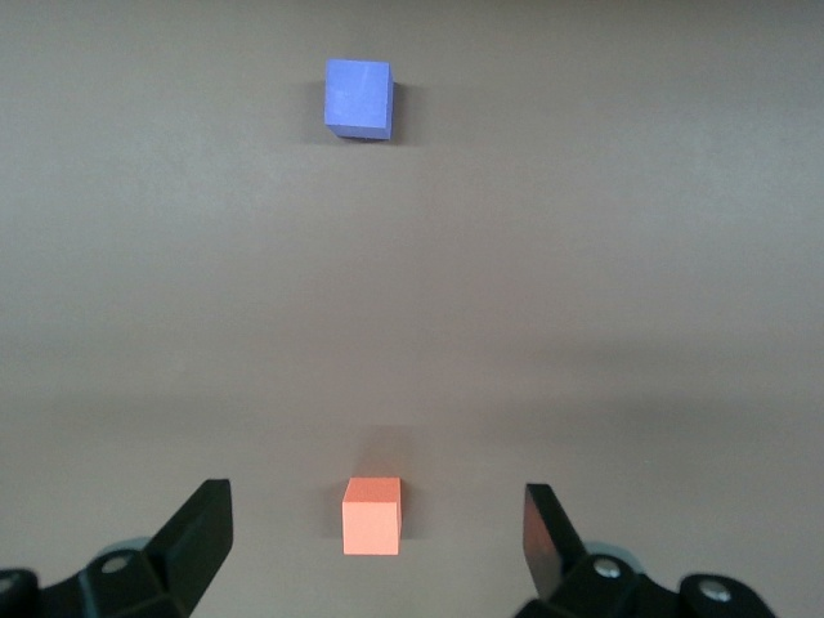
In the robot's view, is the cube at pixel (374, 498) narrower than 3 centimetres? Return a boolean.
false
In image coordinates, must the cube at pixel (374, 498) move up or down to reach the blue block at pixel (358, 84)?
up
